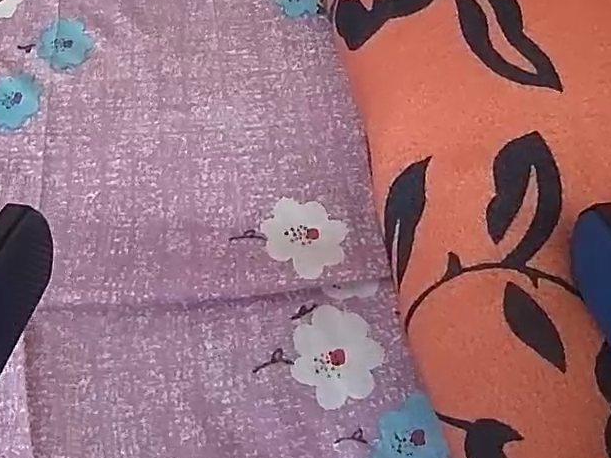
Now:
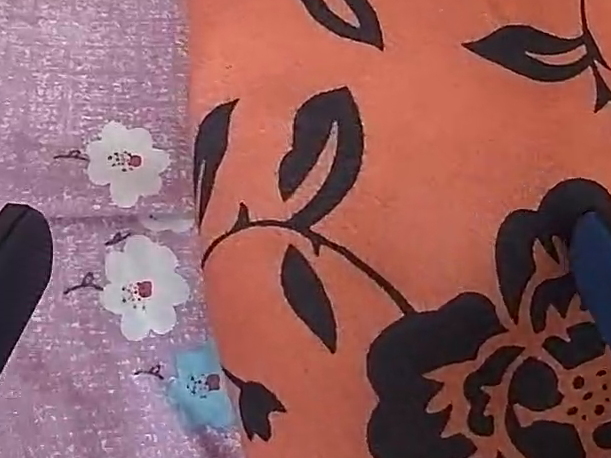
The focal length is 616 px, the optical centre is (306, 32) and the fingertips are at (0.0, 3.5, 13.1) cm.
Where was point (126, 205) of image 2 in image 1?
[311, 277]
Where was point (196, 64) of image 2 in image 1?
[376, 131]
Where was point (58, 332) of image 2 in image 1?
[251, 411]
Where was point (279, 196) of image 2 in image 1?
[490, 240]
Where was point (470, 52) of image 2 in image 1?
out of view
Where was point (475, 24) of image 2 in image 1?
out of view
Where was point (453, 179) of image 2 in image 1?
out of view
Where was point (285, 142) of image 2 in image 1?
[488, 189]
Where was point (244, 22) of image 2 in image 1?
[424, 83]
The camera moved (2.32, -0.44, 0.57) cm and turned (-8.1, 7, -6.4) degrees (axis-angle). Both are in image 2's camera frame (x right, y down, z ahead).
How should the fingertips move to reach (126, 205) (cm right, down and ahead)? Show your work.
In image 1: (311, 277)
Lens distortion: too large to triangulate
Depth by eye ≈ 15.0 cm
Right of the camera ≈ -4.7 cm
Down from the camera ≈ 4.5 cm
From the fingertips = (right, down, depth) − fingertips = (-4.7, 4.5, 15.0) − (0.0, 3.5, 13.1) = (-4.7, 1.0, 1.9) cm
Between the fingers? no
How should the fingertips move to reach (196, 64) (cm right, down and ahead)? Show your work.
In image 1: (376, 131)
Lens distortion: small
With the camera's turn undone = (376, 131) rotated by (8.1, -7, 6.4) degrees = (294, 46)
Parallax in x = 294 − 196 = 98 px
Pixels from centre = 294 − 306 = -12 px
Depth = (focal length × move right − pixels from centre × move ahead) ÷ parallax = (616 × 2.32 − (-12) × 0.57) ÷ 98 = (1429.12 − (-6.84)) ÷ 98 = 1435.96 ÷ 98 = 14.7 cm
Right of the camera = (x − centre x) × depth ÷ focal length = (196 − 306) × 14.7 ÷ 616 = -2.6 cm
Down from the camera = (y − centre y) × depth ÷ focal length = (64 − 32) × 14.7 ÷ 616 = 0.8 cm
From the fingertips = (right, down, depth) − fingertips = (-2.6, 0.8, 14.7) − (0.0, 3.5, 13.1) = (-2.6, -2.7, 1.6) cm
Between the fingers? no
